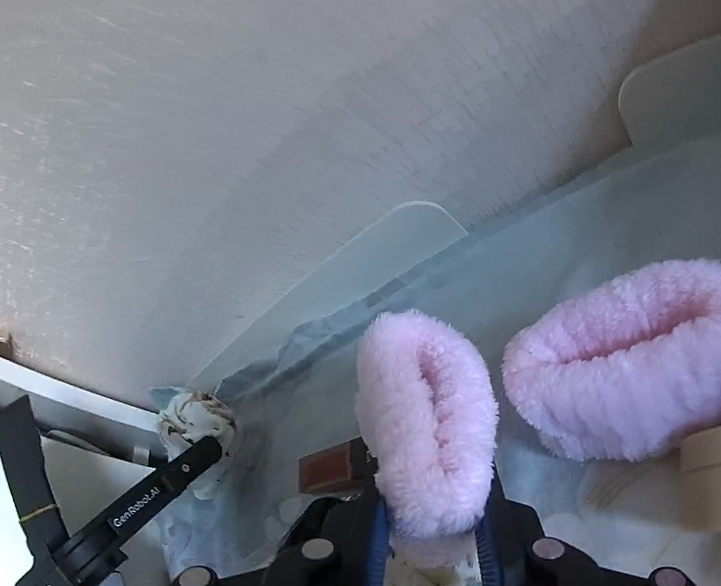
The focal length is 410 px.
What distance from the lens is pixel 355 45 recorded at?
0.410 ft

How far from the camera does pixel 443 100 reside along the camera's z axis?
0.466 ft

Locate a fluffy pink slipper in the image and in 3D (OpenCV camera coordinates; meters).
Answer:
(428, 420), at (0.016, 0.031, 0.093)

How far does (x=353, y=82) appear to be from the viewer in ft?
0.445

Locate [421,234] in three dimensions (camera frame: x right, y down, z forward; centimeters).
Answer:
(2.8, -2.8, 18.7)

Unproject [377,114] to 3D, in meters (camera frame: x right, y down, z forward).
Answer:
(0.004, -0.069, 0.146)

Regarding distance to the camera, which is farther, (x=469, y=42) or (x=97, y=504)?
(x=97, y=504)

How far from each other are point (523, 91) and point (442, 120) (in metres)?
0.035

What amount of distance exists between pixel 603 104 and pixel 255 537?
0.986 ft

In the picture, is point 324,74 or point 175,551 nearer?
point 324,74

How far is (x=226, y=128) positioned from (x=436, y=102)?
8.1 centimetres

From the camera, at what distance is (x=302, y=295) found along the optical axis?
210 millimetres

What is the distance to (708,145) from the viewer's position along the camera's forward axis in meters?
0.115

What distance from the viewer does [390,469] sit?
0.294 feet

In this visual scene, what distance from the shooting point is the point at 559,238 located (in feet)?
0.498

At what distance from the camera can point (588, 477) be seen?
0.342 ft

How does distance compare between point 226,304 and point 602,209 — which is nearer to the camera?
point 602,209

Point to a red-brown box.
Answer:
(329, 466)

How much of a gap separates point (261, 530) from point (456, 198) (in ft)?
0.718
